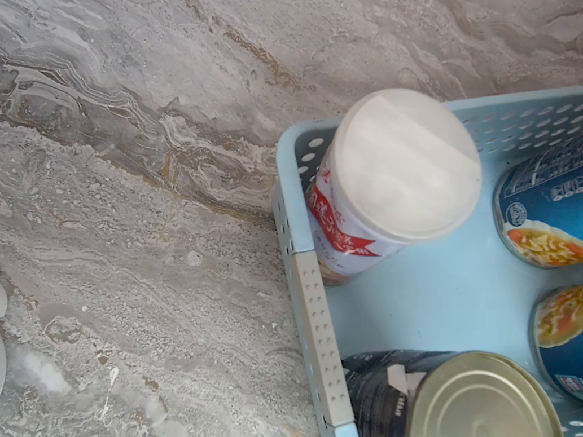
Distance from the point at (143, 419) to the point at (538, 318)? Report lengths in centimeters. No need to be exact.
approx 29 cm
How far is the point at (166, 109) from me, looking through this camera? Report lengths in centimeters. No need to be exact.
Roughly 28 cm.
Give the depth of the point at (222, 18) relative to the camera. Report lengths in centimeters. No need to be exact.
It's about 31 cm away.
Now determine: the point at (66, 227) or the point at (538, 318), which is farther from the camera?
It would be the point at (538, 318).
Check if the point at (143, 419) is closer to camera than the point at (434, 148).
no
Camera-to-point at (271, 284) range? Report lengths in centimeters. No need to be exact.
Depth: 26 cm.
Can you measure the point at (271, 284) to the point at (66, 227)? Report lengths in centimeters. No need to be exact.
I'd say 14 cm.
